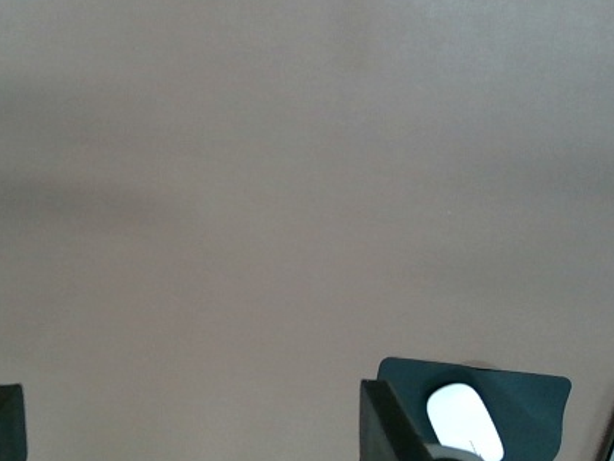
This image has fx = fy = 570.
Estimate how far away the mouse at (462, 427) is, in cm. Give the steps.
Real span: about 5.8 cm
Endpoints: (438, 439), (490, 415)
Span in the image = sqrt((490 - 438)^2 + (439 - 415)^2) = 57 px
Depth = focal length * real span / span in the image = 570 * 5.8 / 57 = 58.0 cm
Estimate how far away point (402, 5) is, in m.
0.495
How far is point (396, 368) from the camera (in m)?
0.583
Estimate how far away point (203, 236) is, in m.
0.549
